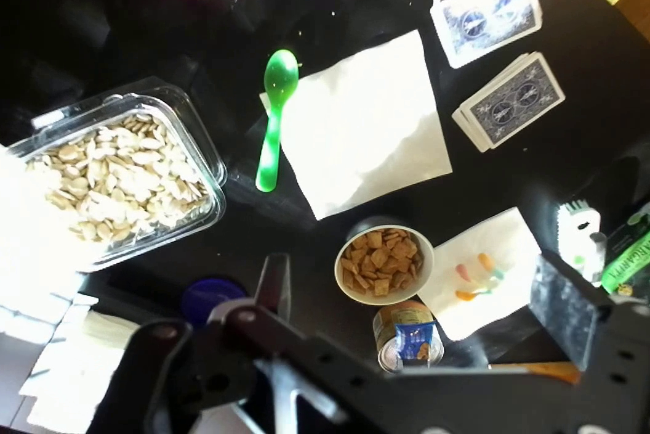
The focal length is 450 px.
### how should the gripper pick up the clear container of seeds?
keep it level so nothing spills

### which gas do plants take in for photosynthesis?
carbon dioxide

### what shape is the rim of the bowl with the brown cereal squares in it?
round

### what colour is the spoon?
bright green

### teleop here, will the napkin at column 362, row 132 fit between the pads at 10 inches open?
yes

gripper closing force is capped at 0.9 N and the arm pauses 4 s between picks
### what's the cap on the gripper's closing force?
the closing force is capped at 0.9 N.

